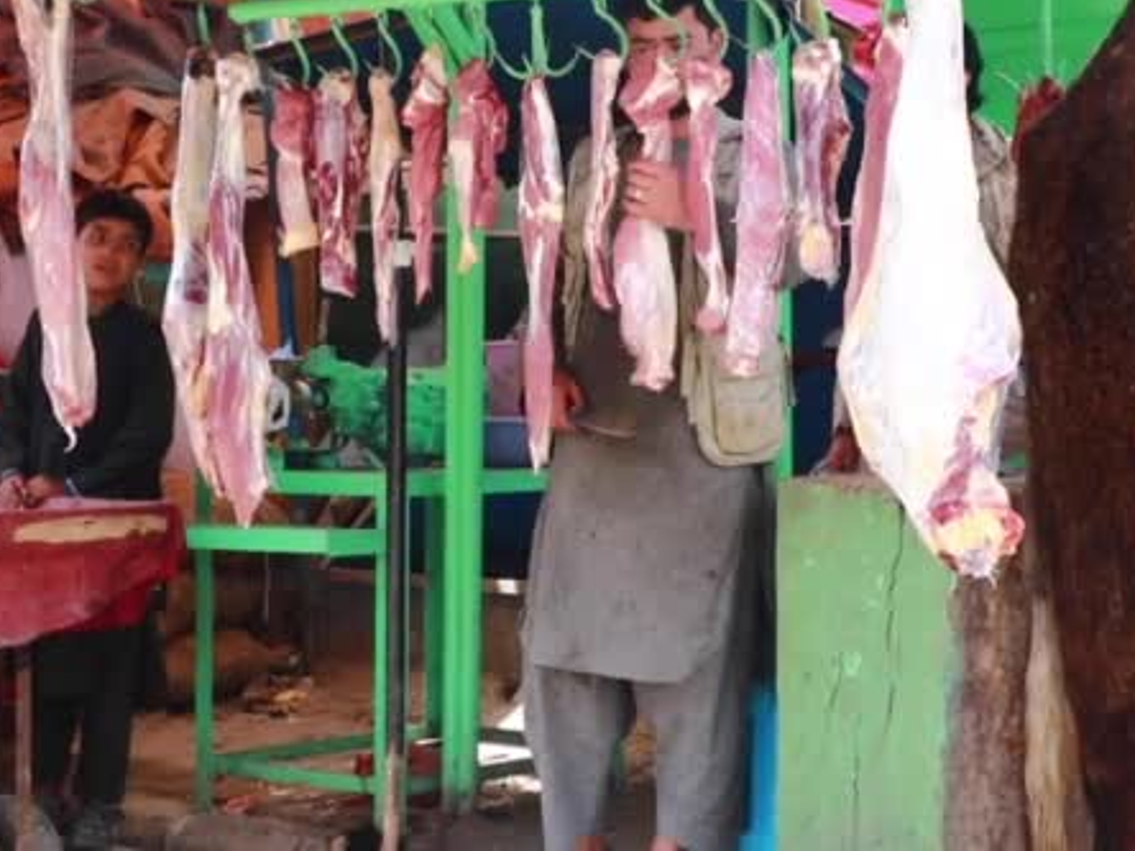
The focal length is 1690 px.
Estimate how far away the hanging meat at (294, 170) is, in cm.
367.8
